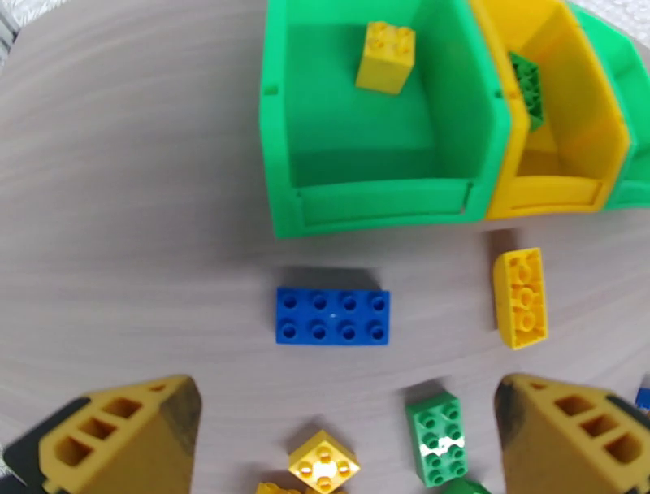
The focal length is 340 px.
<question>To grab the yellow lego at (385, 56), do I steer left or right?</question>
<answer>right</answer>
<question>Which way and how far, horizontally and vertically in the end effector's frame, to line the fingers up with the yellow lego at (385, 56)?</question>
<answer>3 cm right, then 10 cm up</answer>
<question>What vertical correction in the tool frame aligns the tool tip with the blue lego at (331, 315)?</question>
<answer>4 cm down</answer>
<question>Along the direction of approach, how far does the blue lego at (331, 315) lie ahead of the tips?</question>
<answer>8 cm</answer>
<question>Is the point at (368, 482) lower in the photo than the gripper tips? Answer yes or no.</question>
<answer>yes</answer>
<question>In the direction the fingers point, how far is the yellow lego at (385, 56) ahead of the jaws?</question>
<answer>16 cm</answer>
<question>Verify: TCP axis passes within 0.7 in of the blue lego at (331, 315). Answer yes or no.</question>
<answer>no</answer>
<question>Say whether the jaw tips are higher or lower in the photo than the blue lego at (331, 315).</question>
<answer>lower</answer>
